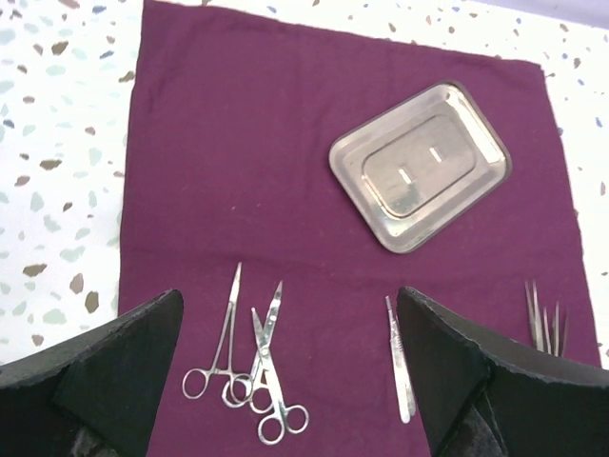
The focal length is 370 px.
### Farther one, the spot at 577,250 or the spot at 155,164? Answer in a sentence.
The spot at 577,250 is further away.

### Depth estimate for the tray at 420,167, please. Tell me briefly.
Depth: 49.0 cm.

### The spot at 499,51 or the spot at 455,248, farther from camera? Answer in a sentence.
The more distant is the spot at 499,51.

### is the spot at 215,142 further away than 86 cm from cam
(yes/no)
No

